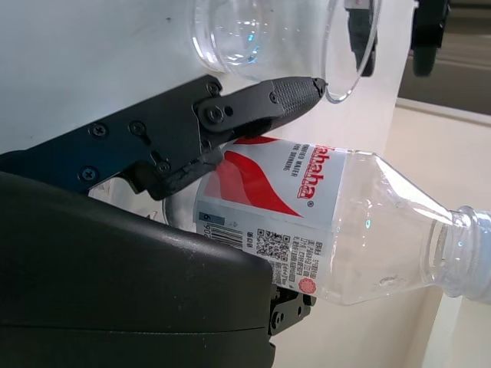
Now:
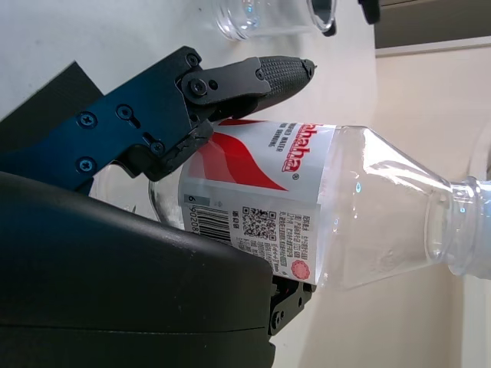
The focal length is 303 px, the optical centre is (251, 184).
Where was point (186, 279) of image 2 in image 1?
on the gripper
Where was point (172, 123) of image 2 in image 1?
moved
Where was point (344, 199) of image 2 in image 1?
moved
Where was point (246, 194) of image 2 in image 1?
moved
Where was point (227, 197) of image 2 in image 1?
moved
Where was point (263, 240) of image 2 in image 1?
moved
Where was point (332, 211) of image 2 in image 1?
moved
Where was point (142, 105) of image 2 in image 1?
moved
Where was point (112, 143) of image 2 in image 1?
on the gripper
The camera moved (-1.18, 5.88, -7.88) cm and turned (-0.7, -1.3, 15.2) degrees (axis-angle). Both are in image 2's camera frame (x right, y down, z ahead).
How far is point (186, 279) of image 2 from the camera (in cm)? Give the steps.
Match in image 1: it moves with the camera, so can't triangulate
Depth: about 6.5 cm
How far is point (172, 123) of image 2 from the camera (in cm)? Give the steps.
Match in image 1: it moved, so can't triangulate
Depth: about 8.1 cm
